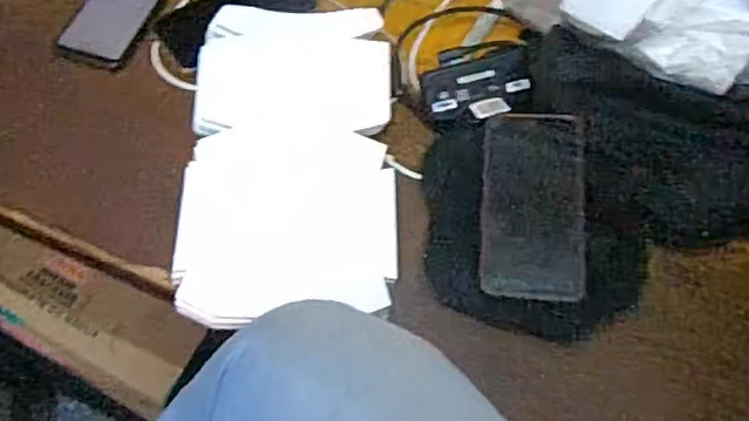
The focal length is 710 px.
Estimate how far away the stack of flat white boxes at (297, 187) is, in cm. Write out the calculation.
Edge pixels: (234, 6), (234, 330)
Actual size across the line of sight ≈ 29.6 cm
Apparent size = 330 − 6 = 324 px
Distance = focal length × actual size ÷ apparent size = 710 × 29.6 ÷ 324 = 64.9 cm
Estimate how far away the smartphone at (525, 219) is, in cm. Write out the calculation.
Edge pixels: (536, 114), (531, 301)
Actual size across the line of sight ≈ 15.6 cm
Apparent size = √((536 − 531)² + (301 − 114)²) = 187 px
Distance = focal length × actual size ÷ apparent size = 710 × 15.6 ÷ 187 = 59.2 cm
